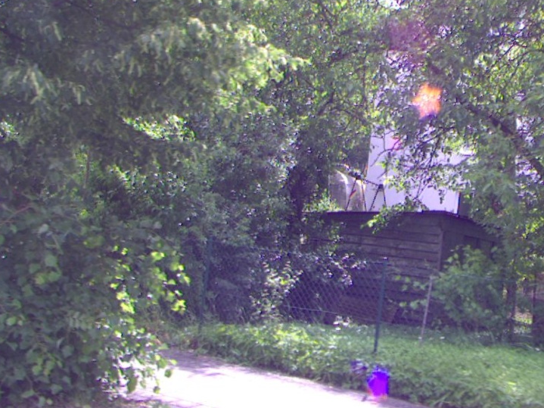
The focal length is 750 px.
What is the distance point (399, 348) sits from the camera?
9063 mm

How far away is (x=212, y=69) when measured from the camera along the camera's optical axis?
16.8 feet

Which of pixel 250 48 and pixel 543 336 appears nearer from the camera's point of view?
pixel 250 48

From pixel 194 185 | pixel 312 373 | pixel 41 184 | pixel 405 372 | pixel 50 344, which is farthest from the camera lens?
pixel 194 185

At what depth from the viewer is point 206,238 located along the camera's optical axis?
32.2ft

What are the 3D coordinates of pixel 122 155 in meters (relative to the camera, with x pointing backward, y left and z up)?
(-5.94, 1.11, 0.34)

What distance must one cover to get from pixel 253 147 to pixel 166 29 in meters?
6.71

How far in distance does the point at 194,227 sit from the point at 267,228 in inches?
109

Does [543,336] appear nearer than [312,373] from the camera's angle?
No

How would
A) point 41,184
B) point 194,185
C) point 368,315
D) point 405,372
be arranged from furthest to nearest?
point 368,315 → point 194,185 → point 405,372 → point 41,184

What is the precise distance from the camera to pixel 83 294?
18.4 ft

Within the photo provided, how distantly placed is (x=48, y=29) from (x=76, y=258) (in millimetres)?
1626

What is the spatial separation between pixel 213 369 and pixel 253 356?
70 centimetres

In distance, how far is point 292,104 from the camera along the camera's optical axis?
1563 centimetres

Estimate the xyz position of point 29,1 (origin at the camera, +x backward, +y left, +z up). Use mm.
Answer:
(-5043, 1495, 1213)

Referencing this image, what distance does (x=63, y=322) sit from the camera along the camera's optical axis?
5.30 meters

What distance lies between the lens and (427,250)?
14.7 meters

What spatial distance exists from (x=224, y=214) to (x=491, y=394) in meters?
4.82

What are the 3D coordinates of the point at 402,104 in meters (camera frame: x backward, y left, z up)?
(-10.73, -1.90, 1.37)

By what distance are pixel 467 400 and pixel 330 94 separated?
733 cm

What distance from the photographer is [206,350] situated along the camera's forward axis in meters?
8.69

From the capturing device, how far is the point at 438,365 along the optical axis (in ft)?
23.4

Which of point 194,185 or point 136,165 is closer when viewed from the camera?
point 136,165
